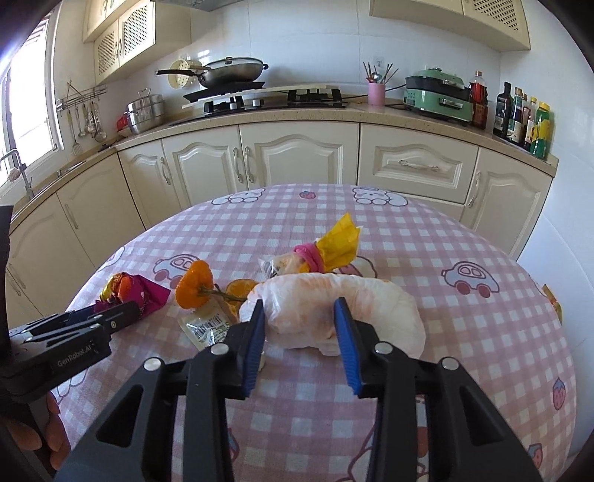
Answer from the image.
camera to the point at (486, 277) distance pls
17.5 cm
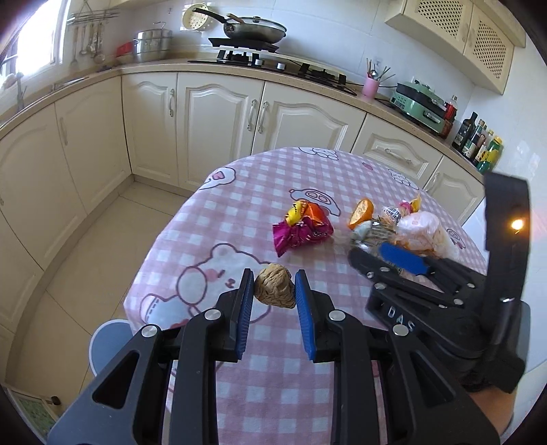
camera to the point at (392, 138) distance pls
69.6 cm
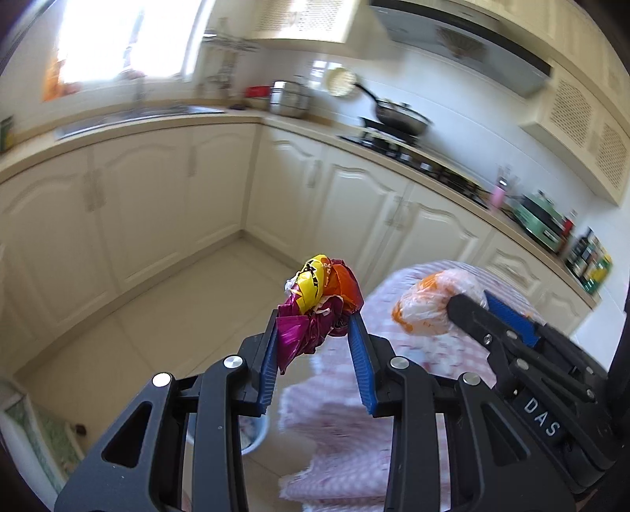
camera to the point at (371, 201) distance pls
101.6 cm
